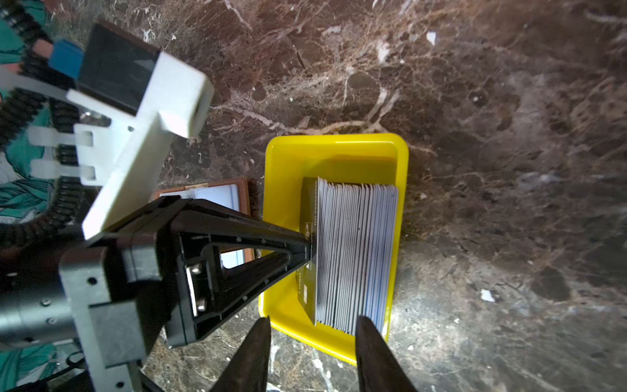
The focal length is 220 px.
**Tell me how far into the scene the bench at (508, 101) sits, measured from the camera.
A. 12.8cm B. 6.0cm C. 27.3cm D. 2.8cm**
A

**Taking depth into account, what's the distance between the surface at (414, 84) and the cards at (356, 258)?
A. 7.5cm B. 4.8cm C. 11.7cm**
C

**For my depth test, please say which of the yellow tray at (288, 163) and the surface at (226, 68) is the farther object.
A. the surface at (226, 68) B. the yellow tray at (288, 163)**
A

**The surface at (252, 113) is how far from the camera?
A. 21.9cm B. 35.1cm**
A

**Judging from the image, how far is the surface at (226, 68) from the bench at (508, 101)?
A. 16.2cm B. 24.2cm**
B

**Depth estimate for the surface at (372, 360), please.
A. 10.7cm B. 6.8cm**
B

